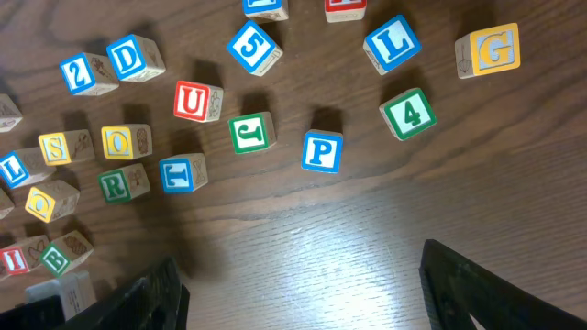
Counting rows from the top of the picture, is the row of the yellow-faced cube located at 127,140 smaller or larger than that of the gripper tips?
The row number is smaller for the yellow-faced cube located at 127,140.
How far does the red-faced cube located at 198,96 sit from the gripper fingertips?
The red-faced cube located at 198,96 is 193 millimeters away.
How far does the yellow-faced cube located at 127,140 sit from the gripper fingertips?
The yellow-faced cube located at 127,140 is 234 millimeters away.
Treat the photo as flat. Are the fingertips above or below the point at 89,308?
The fingertips appear above the point at 89,308 in the photo.
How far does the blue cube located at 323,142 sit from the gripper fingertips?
The blue cube located at 323,142 is 153 millimeters away.
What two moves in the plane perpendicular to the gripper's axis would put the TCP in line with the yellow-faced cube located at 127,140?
Shift 149 millimeters left and 21 millimeters down.
